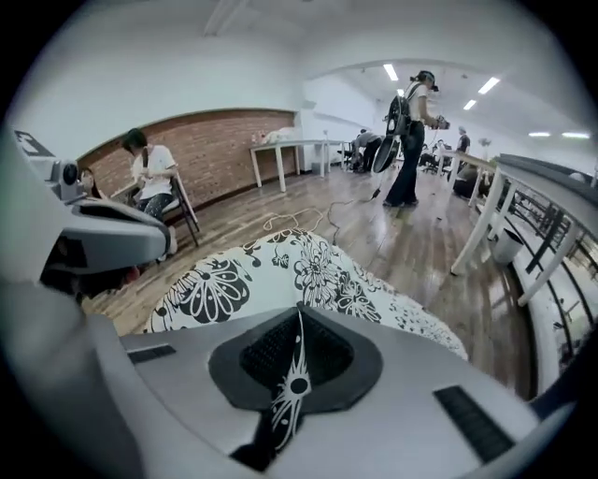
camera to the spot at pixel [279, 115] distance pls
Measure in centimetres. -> 237.6
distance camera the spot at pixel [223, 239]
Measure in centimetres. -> 127.3
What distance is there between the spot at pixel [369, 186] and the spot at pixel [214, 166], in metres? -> 2.646
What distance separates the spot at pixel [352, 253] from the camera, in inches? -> 38.4
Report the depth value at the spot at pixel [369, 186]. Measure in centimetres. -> 226.5
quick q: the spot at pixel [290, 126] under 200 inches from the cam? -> yes
